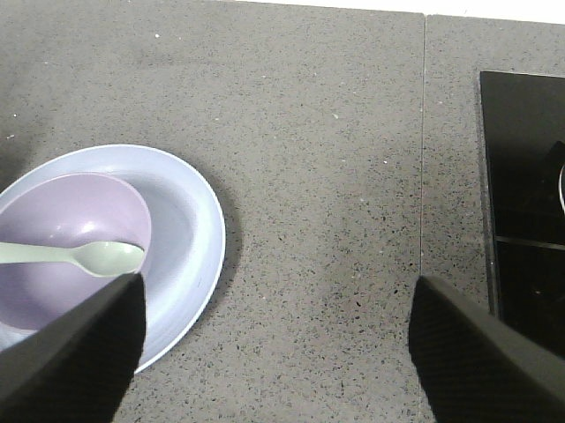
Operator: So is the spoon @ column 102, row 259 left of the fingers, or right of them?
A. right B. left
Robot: B
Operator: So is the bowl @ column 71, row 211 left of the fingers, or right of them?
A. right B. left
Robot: B
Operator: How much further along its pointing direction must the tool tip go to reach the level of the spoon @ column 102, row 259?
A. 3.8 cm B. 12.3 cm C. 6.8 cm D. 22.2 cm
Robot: D
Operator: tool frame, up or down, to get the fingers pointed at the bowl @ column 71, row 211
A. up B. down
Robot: B
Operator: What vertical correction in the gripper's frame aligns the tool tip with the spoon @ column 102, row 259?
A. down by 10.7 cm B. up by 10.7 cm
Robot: A
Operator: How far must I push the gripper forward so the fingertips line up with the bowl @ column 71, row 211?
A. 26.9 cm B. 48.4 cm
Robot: A
